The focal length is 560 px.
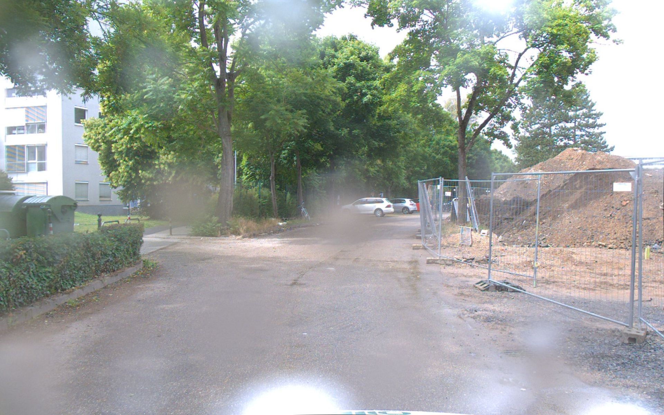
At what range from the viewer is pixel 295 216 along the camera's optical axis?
30.6 meters

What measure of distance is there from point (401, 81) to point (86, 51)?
46.1 ft

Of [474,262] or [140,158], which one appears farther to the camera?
[140,158]

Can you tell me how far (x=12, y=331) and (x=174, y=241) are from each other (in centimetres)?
1326

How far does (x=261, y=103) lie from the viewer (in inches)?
952

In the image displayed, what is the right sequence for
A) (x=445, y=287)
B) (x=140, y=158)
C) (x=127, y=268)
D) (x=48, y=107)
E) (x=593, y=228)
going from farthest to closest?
(x=48, y=107) > (x=140, y=158) > (x=593, y=228) > (x=127, y=268) > (x=445, y=287)

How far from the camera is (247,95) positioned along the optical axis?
2383cm

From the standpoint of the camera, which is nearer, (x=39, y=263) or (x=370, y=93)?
(x=39, y=263)

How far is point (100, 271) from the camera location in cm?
972

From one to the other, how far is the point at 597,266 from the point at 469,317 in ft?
22.3

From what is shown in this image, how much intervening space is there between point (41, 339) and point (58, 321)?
76 cm

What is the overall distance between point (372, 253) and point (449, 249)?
2.30m

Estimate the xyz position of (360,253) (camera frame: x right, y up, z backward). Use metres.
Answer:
(0.63, -1.32, -15.59)

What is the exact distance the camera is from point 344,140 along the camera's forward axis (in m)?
33.4

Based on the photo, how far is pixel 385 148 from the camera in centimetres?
3620

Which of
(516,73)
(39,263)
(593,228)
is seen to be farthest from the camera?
(516,73)

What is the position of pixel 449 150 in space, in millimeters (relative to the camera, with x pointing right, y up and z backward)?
(13978, 6331, -69480)

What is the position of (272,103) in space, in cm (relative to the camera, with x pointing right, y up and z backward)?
(-257, 380, -2204)

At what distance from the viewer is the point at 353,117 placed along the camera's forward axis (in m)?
32.4

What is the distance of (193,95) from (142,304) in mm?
13056

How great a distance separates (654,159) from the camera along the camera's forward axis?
6243mm

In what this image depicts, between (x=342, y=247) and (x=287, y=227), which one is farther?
(x=287, y=227)

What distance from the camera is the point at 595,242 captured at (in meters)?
16.6
